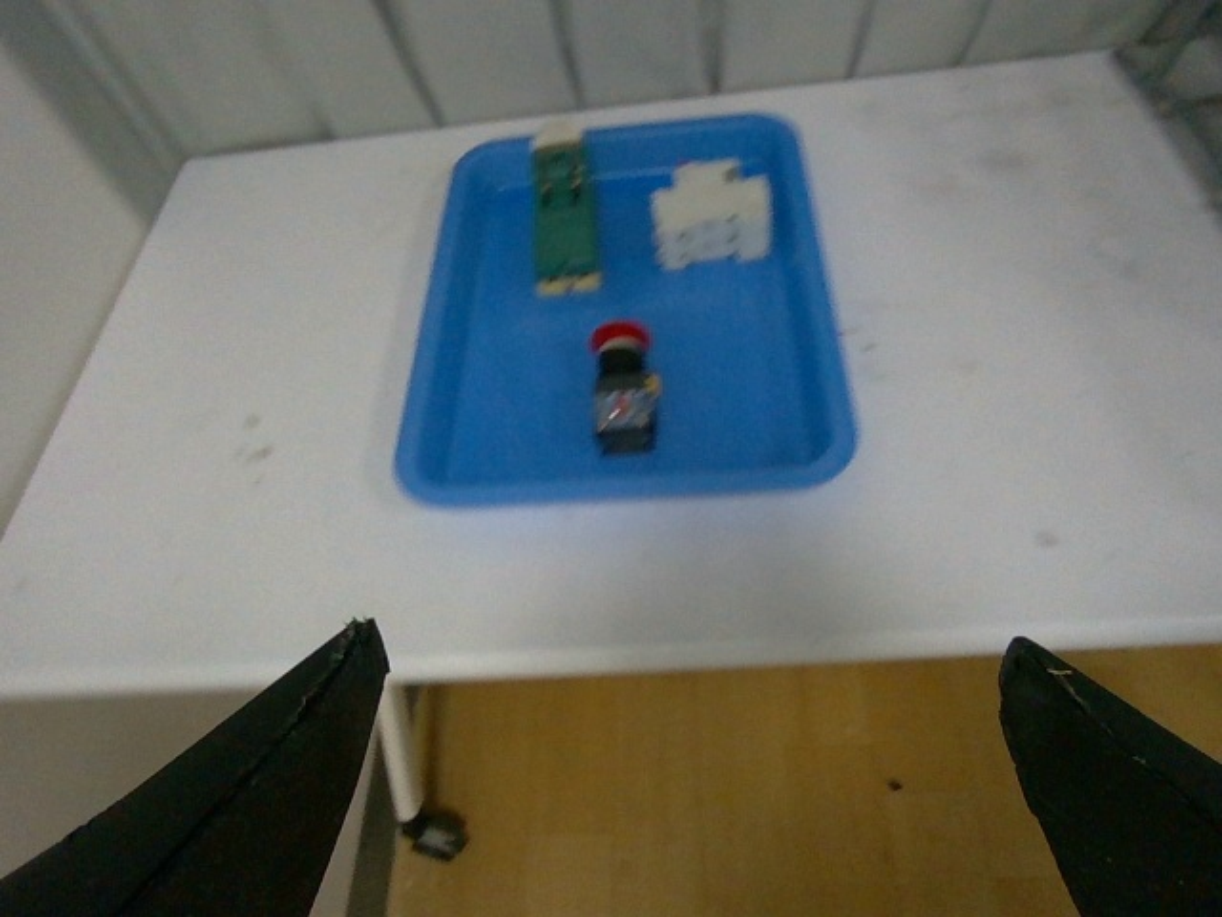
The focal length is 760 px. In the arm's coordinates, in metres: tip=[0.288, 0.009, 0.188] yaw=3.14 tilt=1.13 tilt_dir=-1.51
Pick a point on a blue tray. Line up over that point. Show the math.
Blue tray: at (753, 409)
Spot straight below the gripper: (706, 879)
Offset right in the picture ≈ 0.044 m
Offset up in the picture ≈ 0.251 m
Picture right, in the arm's axes = (cos(yaw), sin(yaw)) = (cos(3.14), sin(3.14)) = (-1.000, 0.002)
Picture up, in the arm's axes = (-sin(yaw), cos(yaw)) = (-0.002, -1.000)
Move = offset right × picture right + offset up × picture up = 0.044 × (-1.000, 0.002) + 0.251 × (-0.002, -1.000) = (-0.045, -0.251) m
Target = tip + move = (0.288, 0.009) + (-0.045, -0.251) = (0.243, -0.242) m
Distance to move = √((-0.045)² + (-0.251)²) = 0.255 m
Lined up already (within 0.02 m)? 0.255 ≥ 0.02, so no
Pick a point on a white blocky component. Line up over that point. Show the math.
White blocky component: at (715, 214)
Spot straight below the gripper: (706, 879)
Offset right in the picture ≈ 0.030 m
Offset up in the picture ≈ 0.385 m
Picture right, in the arm's axes = (cos(yaw), sin(yaw)) = (cos(3.14), sin(3.14)) = (-1.000, 0.002)
Picture up, in the arm's axes = (-sin(yaw), cos(yaw)) = (-0.002, -1.000)
Move = offset right × picture right + offset up × picture up = 0.030 × (-1.000, 0.002) + 0.385 × (-0.002, -1.000) = (-0.031, -0.385) m
Target = tip + move = (0.288, 0.009) + (-0.031, -0.385) = (0.257, -0.376) m
Distance to move = √((-0.031)² + (-0.385)²) = 0.386 m
Lined up already (within 0.02 m)? 0.386 ≥ 0.02, so no
